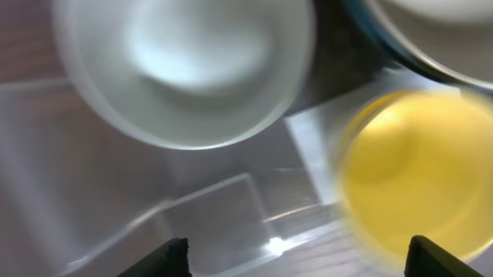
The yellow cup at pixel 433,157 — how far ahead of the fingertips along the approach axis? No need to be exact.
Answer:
~3in.
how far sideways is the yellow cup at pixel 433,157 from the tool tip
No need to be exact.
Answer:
3in to the right.
